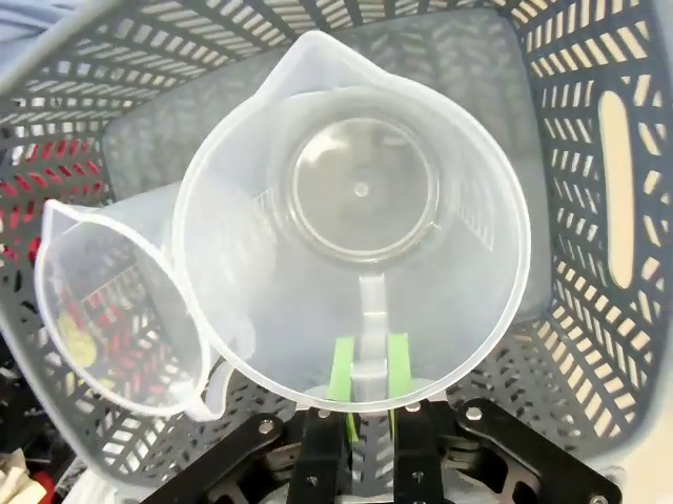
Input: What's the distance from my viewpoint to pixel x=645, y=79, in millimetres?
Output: The depth is 85 millimetres.
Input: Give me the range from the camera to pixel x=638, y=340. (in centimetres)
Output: I'd estimate 12 centimetres.
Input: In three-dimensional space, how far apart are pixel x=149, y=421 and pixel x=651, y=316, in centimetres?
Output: 29 centimetres
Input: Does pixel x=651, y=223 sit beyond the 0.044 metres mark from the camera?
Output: yes
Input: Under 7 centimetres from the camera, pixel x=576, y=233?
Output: no
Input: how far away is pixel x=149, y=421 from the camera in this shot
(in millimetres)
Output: It's about 220 millimetres away.
